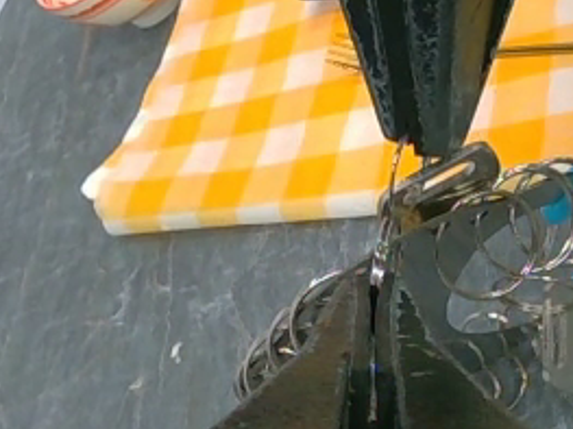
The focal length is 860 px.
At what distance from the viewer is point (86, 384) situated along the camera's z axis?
1.458ft

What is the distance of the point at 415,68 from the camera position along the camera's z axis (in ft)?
0.411

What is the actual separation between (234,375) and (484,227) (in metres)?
0.244

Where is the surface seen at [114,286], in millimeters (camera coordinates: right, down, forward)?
(-91, 38, 472)

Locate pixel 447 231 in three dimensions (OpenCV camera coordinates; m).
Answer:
(0.030, 0.003, 0.158)

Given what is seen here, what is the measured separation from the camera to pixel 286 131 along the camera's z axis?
1.444 ft

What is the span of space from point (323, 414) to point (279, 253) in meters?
0.318

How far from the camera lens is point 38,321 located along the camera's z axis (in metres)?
0.497

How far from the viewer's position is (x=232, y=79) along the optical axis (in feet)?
1.627

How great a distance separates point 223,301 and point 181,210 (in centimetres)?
6.0

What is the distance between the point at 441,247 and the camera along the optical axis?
158 millimetres

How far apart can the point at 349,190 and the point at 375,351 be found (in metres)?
0.278

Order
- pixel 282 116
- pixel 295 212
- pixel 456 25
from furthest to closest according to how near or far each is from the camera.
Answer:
pixel 282 116 > pixel 295 212 > pixel 456 25

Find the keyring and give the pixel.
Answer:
(519, 240)

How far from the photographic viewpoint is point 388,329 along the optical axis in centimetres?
12.1

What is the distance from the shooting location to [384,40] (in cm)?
12.2

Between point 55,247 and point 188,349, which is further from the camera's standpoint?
point 55,247

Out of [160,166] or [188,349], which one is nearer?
[188,349]
